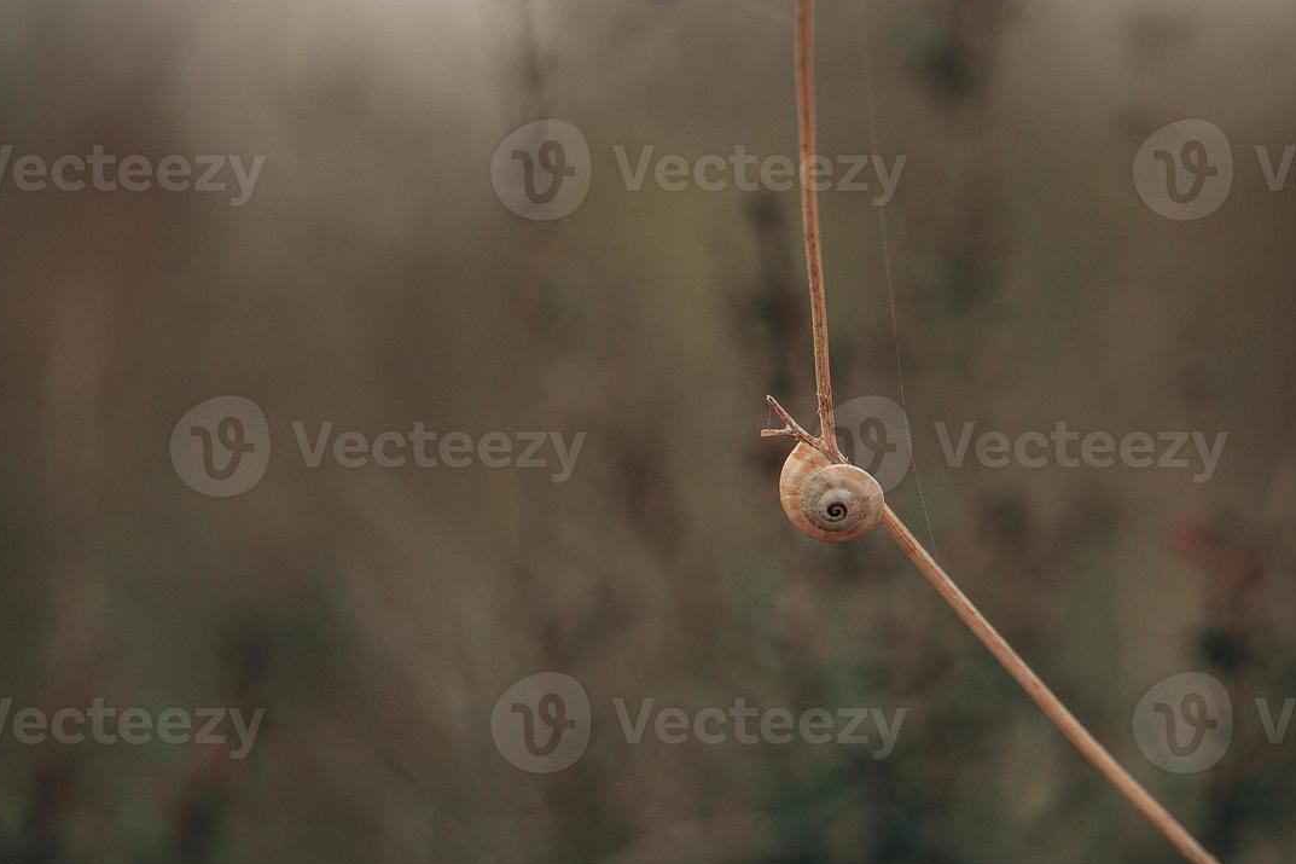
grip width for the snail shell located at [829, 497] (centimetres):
1.4
